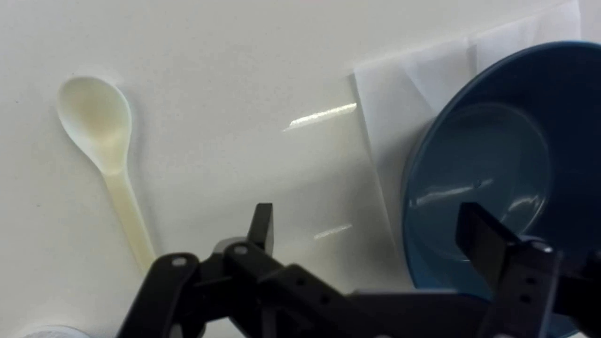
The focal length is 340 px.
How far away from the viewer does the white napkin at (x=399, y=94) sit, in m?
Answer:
About 0.232 m
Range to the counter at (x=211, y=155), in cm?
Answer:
About 21.9 cm
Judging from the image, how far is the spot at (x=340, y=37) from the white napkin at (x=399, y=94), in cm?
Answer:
About 5.4 cm
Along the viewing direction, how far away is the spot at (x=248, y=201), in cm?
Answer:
About 22.9 cm
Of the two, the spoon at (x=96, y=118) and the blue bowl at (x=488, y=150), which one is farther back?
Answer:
The blue bowl
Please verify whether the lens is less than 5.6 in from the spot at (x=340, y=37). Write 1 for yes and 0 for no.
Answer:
0
